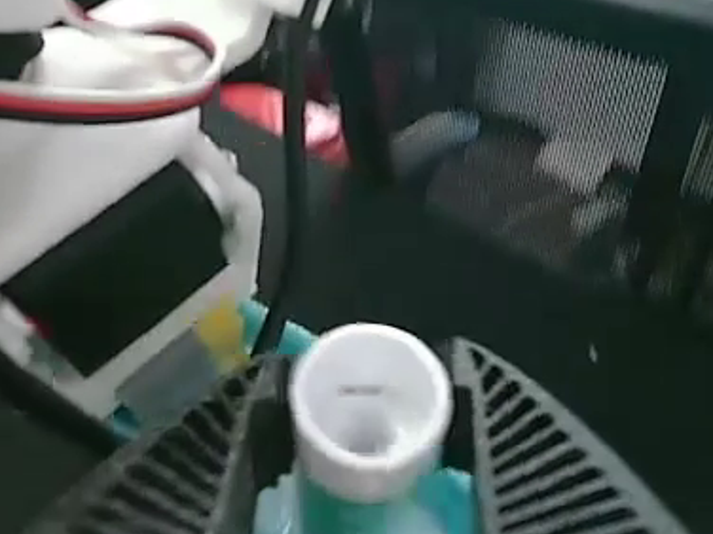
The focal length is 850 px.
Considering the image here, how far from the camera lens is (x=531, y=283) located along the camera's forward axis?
1.740ft

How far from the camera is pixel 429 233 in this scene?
0.58 metres

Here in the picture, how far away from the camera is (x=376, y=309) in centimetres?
49.9

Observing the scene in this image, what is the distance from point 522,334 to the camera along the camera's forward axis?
0.49m

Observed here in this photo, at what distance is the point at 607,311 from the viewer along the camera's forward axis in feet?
1.67

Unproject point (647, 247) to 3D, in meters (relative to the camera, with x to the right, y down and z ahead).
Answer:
(0.173, -0.012, 0.501)

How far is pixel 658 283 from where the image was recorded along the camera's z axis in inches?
20.01

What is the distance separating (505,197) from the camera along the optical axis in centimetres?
56.0

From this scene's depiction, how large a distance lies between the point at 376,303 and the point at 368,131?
0.14 m

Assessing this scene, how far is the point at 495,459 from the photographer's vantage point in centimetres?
10.4

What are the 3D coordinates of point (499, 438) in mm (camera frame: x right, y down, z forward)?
(18, 21, 106)
